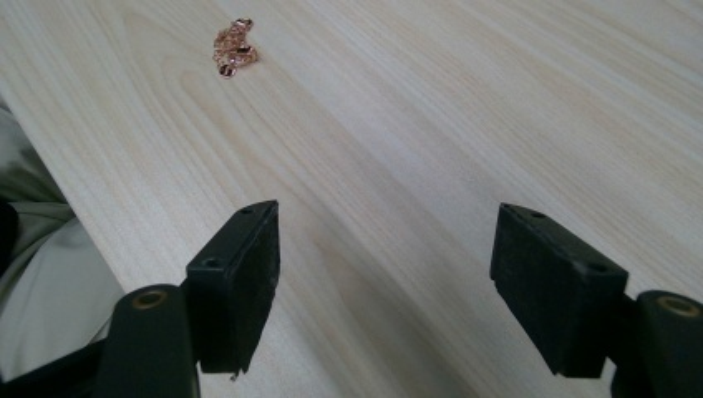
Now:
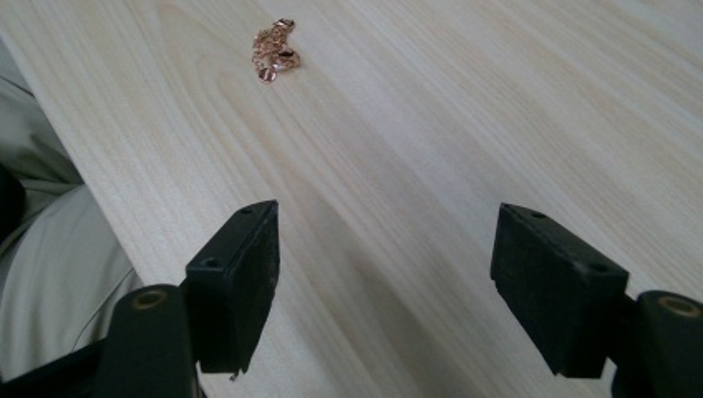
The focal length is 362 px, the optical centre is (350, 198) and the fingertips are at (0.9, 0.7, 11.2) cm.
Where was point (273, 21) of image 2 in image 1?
[231, 21]
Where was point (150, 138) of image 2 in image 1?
[118, 136]
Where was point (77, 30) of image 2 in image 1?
[47, 42]
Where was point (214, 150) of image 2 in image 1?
[179, 143]
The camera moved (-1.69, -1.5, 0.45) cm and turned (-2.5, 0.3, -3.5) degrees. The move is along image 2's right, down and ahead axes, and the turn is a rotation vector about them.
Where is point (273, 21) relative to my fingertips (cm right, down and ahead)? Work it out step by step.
Match in image 1: (231, 21)
Lens distortion: small
Corrected for the turn = (231, 21) rotated by (2.5, -0.3, 3.5) degrees = (238, -7)
Disparity in x = 238 - 273 = -35 px
Pixels from centre = 238 - 350 = -112 px
Depth = (focal length · move right - pixels from centre · move ahead) / disparity = (362 · (-1.69) - (-112) · 0.45) / (-35) = (-611.78 - (-50.4)) / (-35) = -561.38 / (-35) = 16.0 cm
Right of the camera = (x - centre x) · depth / focal length = (273 - 350) · 16.0 / 362 = -3.4 cm
Down from the camera = (y - centre y) · depth / focal length = (21 - 198) · 16.0 / 362 = -7.8 cm
Offset = (right, down, depth) - fingertips = (-3.4, -7.8, 16.0) - (0.9, 0.7, 11.2) = (-4.3, -8.5, 4.8) cm
If I closed now, would that point be between the fingertips? no
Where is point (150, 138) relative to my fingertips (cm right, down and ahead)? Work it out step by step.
Match in image 1: (118, 136)
Lens distortion: small
Corrected for the turn = (118, 136) rotated by (2.5, -0.3, 3.5) degrees = (118, 105)
Disparity in y = 105 - 138 = -33 px
Pixels from centre = 105 - 198 = -93 px
Depth = (focal length · move down - pixels from centre · move ahead) / disparity = (362 · (-1.5) - (-93) · 0.45) / (-33) = (-543 - (-41.85)) / (-33) = -501.15 / (-33) = 15.2 cm
Right of the camera = (x - centre x) · depth / focal length = (150 - 350) · 15.2 / 362 = -8.4 cm
Down from the camera = (y - centre y) · depth / focal length = (138 - 198) · 15.2 / 362 = -2.5 cm
Offset = (right, down, depth) - fingertips = (-8.4, -2.5, 15.2) - (0.9, 0.7, 11.2) = (-9.3, -3.2, 4.0) cm
If I closed now, would that point be between the fingertips? no
